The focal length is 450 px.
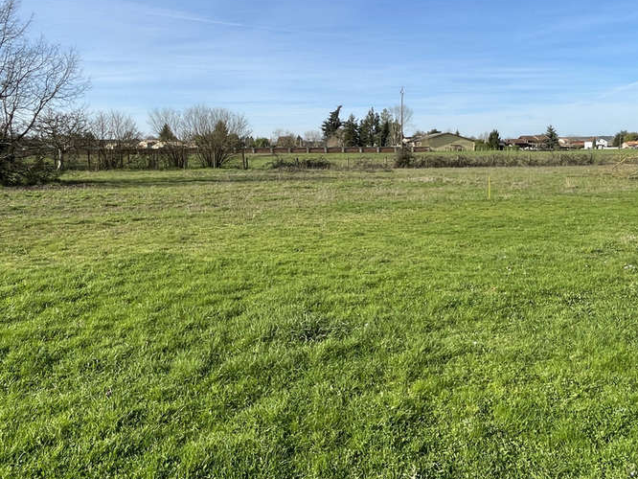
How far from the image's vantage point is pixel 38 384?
3643 millimetres

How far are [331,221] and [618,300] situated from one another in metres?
6.60

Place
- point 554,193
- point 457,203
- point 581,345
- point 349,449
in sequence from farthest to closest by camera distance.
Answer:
point 554,193 → point 457,203 → point 581,345 → point 349,449

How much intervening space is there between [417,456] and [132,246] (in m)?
6.76

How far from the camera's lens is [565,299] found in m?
5.59

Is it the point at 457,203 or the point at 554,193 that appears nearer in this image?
the point at 457,203

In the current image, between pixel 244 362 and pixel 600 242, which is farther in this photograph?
pixel 600 242

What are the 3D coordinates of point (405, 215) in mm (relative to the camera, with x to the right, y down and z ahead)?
(2311, -697, 12155)

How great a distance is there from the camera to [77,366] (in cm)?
391

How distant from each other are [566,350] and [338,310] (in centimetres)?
225

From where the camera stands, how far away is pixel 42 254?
7.57 metres

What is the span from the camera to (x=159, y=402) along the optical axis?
3413 millimetres

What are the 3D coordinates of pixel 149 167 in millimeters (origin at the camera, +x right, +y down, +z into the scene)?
(-13758, -5969, 36147)

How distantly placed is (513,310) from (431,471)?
9.62ft

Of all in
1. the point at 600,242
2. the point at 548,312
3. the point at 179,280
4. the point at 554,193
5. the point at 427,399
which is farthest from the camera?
the point at 554,193

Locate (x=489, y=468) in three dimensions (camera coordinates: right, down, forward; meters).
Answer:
(0.98, 1.31, 2.80)

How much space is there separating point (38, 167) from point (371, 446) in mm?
24155

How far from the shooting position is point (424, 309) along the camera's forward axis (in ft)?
17.2

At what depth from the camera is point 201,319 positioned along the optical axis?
16.2ft

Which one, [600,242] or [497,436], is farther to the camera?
[600,242]

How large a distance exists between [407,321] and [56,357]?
3.36 meters

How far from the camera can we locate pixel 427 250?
316 inches

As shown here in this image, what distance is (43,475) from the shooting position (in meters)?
2.70
